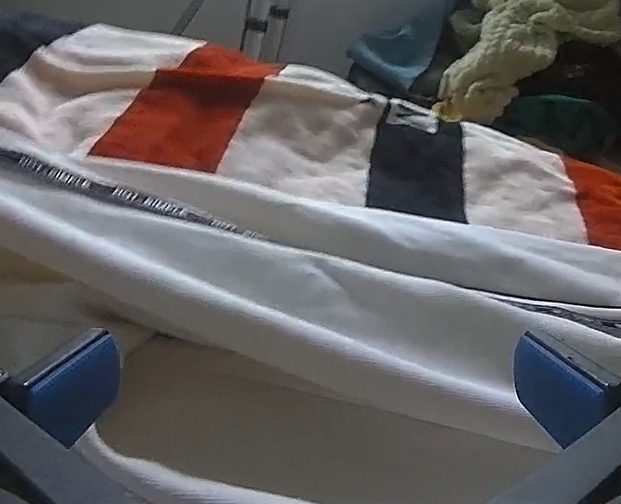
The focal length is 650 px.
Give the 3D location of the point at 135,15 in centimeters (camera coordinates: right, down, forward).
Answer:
(-47.8, -63.1, 161.2)

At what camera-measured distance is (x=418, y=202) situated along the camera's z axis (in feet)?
1.769

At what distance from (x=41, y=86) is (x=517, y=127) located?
1.010 metres

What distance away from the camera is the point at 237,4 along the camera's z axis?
1504 millimetres

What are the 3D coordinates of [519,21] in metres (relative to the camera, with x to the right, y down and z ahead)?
(0.459, -0.498, 1.292)

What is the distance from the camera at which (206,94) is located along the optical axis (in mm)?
553

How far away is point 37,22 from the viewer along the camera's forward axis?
57.5 cm

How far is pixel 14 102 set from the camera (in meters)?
0.460

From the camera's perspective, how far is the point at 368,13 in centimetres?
159.4

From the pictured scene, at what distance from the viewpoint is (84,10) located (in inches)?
63.45

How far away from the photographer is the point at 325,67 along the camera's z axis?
1646 mm

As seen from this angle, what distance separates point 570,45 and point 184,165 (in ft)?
3.646

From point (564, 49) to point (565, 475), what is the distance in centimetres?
138.4

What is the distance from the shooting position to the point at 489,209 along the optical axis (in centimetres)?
55.6

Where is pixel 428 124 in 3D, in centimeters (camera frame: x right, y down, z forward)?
(12.3, -13.1, 65.4)

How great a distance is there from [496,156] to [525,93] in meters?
0.719

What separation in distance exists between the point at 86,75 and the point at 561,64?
106.2cm
